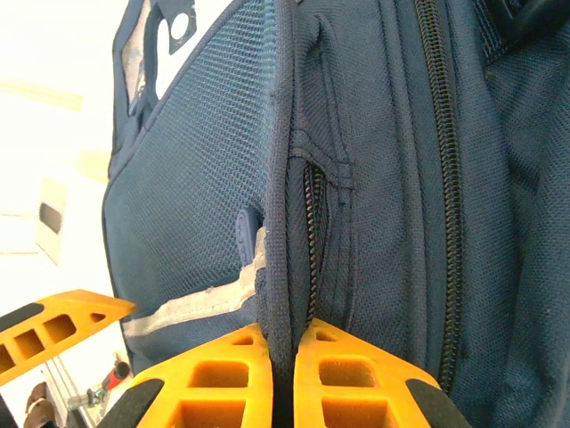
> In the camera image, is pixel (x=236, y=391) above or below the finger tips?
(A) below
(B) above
(A)
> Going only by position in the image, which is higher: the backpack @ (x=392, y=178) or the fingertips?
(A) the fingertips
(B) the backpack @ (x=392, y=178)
(B)
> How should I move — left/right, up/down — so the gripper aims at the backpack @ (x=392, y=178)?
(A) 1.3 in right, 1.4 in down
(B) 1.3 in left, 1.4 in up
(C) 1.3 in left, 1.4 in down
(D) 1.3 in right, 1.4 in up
(D)
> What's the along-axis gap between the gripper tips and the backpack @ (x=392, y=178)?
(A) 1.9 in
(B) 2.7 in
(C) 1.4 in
(C)
